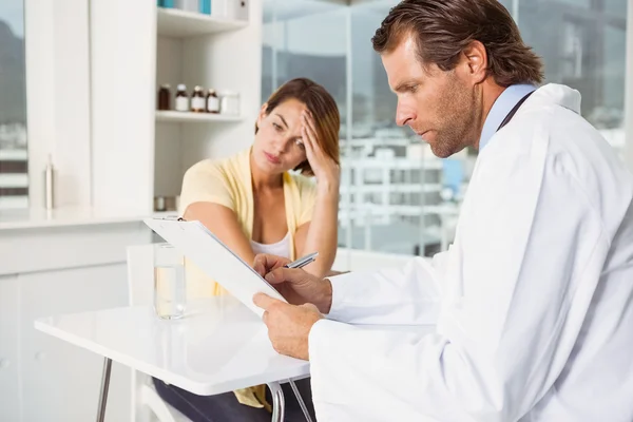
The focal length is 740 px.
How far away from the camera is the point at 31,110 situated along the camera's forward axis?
3.08 metres

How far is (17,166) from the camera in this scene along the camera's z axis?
3.04 meters

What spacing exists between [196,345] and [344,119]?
3.50m

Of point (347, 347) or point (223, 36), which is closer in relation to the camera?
point (347, 347)

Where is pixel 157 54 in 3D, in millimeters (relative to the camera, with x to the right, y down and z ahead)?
(-699, -690, 3242)

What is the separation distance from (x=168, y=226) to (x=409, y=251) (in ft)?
11.3

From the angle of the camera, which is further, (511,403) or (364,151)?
(364,151)

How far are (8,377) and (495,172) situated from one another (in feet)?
6.57

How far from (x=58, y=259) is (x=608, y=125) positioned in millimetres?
2946

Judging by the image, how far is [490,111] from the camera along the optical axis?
53.3 inches

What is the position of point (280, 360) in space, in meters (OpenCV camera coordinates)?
(-0.06, 0.26, 1.30)

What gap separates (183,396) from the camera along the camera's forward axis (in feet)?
5.96

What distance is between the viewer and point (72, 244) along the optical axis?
2600 millimetres

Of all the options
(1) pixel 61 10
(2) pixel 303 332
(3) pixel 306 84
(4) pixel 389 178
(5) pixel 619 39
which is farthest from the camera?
(4) pixel 389 178

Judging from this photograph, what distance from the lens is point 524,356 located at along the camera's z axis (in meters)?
1.02

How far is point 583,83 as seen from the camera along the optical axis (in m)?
4.14

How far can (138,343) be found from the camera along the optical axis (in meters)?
1.39

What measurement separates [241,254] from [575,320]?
1147 mm

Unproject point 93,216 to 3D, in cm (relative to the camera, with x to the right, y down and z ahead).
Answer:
(-81, 2, 268)

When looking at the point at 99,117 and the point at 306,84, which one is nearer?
the point at 306,84

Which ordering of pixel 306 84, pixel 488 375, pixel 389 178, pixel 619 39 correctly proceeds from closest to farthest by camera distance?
pixel 488 375 < pixel 306 84 < pixel 619 39 < pixel 389 178

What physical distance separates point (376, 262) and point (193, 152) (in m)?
1.67

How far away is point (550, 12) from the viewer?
406 centimetres
